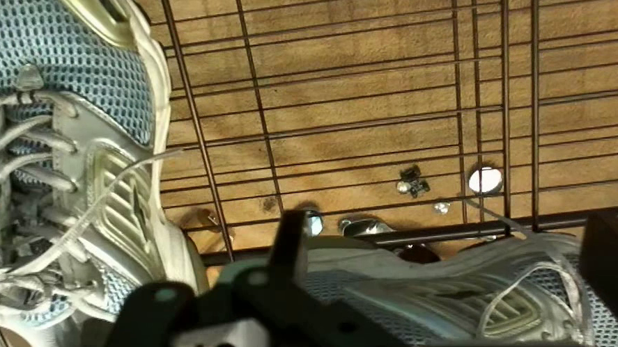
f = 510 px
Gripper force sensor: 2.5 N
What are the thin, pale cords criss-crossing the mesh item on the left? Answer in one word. Laces
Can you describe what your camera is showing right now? I see a pair of grey and light blue athletic footwear items resting on a dark wire rack. Beneath the wires is a brown surface with several small shiny things on it. Part of a dark gripper shows at the bottom of the view.
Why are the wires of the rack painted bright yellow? They aren't yellow; they're dark.
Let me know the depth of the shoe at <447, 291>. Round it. Roughly 28 cm.
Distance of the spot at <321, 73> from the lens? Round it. Somewhere near 61 cm.
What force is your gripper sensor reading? 2.5 N
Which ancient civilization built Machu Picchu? Machu Picchu was built by the Inca.
